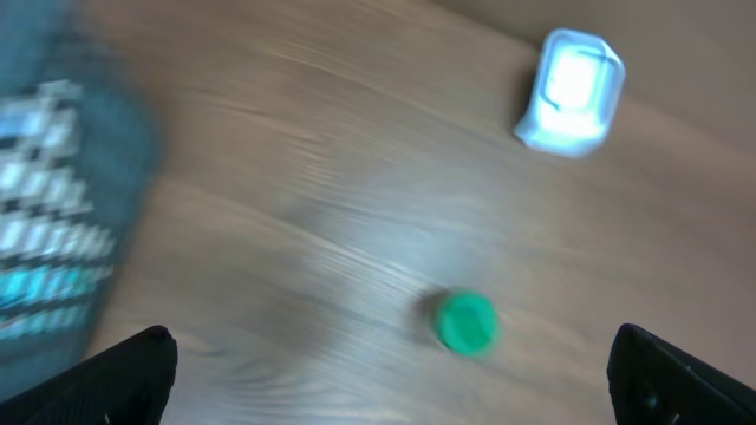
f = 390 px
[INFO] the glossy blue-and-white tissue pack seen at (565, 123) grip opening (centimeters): 10.9
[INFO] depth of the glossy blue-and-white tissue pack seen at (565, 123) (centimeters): 48.3
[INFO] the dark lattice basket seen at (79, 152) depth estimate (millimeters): 295
